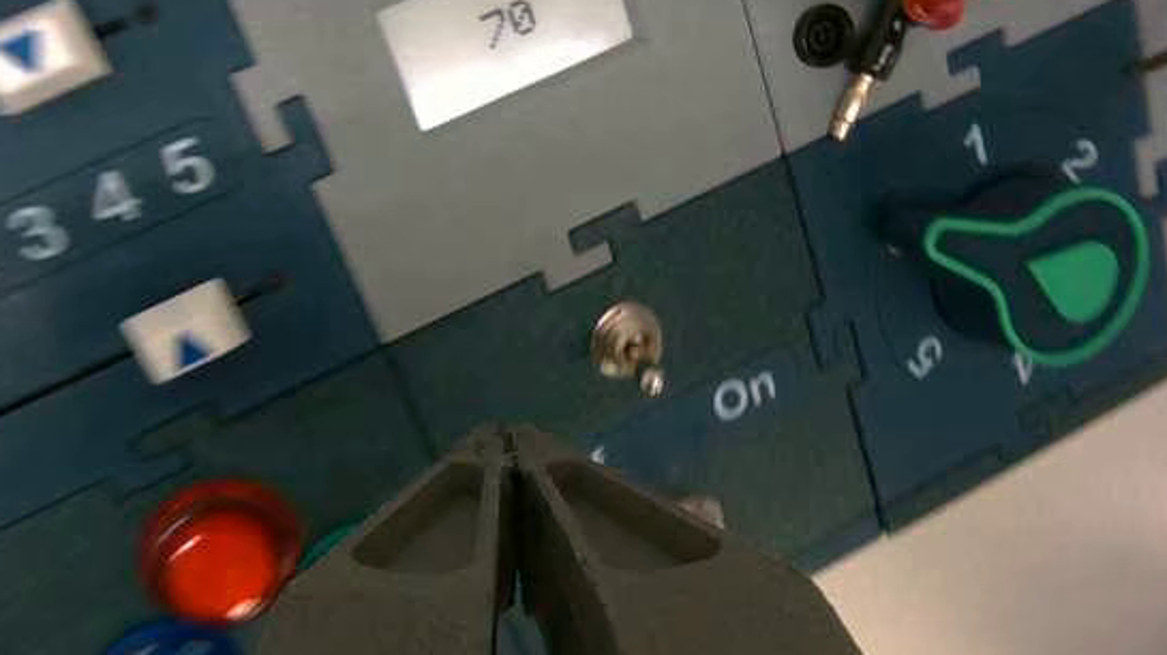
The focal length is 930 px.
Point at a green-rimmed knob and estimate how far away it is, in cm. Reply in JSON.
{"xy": [1033, 253], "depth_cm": 20.8}
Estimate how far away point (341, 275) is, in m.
0.190
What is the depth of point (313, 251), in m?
0.187
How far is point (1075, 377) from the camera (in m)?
0.248
